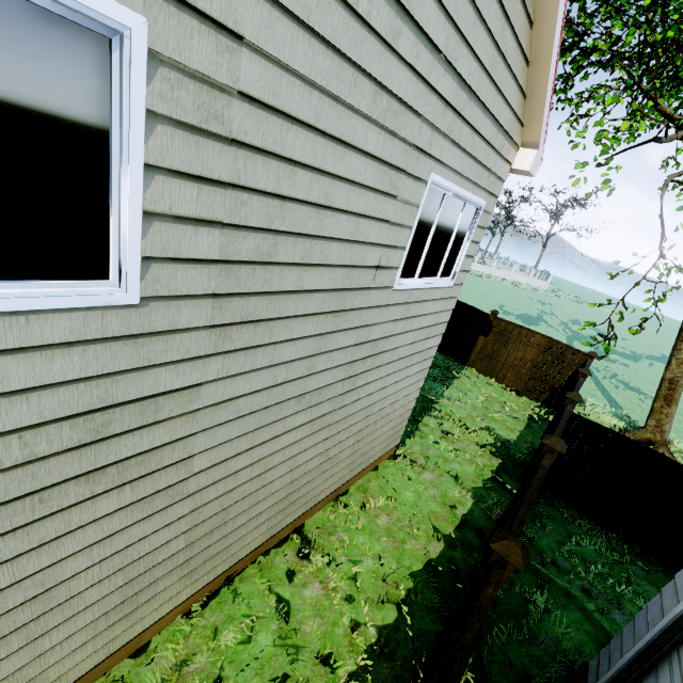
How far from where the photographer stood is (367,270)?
3791 mm

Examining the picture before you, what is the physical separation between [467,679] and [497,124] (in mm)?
7138

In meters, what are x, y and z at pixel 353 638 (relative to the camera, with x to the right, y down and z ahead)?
(0.16, 3.78, 4.34)

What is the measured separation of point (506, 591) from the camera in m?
5.46

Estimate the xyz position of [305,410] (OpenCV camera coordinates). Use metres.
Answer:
(-0.43, 0.83, 4.12)

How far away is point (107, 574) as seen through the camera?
2881mm

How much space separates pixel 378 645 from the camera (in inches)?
169

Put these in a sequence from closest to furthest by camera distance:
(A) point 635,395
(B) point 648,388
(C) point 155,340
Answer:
(C) point 155,340, (A) point 635,395, (B) point 648,388

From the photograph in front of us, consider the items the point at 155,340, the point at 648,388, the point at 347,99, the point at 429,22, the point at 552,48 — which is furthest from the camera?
the point at 648,388

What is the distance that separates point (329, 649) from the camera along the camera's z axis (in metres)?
4.17

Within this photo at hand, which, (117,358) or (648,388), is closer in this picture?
(117,358)

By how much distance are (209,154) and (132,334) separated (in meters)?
1.21

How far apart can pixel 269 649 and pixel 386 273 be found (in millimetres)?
4659

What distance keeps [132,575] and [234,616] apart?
1778 mm

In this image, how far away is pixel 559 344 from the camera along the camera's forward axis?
1199 cm

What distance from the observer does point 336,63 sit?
2.39 metres

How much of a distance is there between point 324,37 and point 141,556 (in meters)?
4.39

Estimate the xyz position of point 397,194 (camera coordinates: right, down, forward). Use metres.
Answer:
(0.59, -1.53, 3.57)

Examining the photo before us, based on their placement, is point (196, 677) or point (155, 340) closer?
point (155, 340)

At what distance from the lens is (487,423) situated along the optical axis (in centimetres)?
1026

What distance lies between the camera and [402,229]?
13.0 feet

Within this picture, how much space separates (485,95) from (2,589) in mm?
6209

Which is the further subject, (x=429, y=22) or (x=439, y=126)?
(x=439, y=126)
